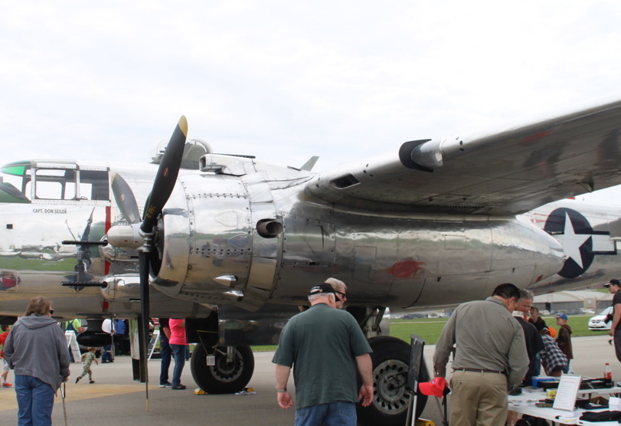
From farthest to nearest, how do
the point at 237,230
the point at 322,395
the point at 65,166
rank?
the point at 65,166, the point at 237,230, the point at 322,395

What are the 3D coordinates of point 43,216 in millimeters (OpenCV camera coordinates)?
(-4052, 54, 10283)

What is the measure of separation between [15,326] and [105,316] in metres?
4.66

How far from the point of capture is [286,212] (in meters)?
8.25

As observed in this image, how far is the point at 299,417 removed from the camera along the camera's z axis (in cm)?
521

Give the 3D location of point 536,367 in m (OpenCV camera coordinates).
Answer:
(2.62, 1.79, 8.17)

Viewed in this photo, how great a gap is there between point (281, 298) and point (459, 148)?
289 cm

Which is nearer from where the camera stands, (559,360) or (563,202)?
(559,360)

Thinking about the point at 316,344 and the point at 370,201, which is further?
the point at 370,201

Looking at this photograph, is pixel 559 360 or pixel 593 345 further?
pixel 593 345

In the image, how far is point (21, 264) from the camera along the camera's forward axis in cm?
1004

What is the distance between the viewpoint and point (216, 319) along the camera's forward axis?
11.6 metres

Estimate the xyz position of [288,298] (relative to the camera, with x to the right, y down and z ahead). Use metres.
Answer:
(-0.27, 1.04, 8.43)

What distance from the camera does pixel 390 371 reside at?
8.46 m

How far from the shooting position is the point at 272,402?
11.3m

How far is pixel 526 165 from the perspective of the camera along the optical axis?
25.3 ft

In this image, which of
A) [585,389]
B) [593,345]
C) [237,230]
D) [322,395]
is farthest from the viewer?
[593,345]

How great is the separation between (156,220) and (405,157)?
312 cm

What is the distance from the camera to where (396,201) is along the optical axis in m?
8.71

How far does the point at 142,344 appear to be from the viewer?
28.8 ft

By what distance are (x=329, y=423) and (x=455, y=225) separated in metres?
4.70

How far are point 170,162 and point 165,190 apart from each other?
350 millimetres

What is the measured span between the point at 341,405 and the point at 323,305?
2.48 feet
